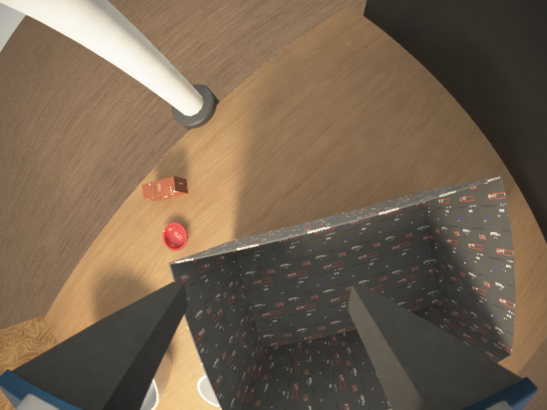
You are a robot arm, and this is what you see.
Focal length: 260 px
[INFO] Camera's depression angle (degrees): 83°
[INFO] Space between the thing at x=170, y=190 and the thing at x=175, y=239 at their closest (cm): 5 cm
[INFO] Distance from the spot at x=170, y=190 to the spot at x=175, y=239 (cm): 10 cm
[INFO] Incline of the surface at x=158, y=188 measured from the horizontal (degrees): 0°
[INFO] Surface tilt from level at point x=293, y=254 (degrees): 0°
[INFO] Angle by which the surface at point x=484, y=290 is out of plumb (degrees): 0°
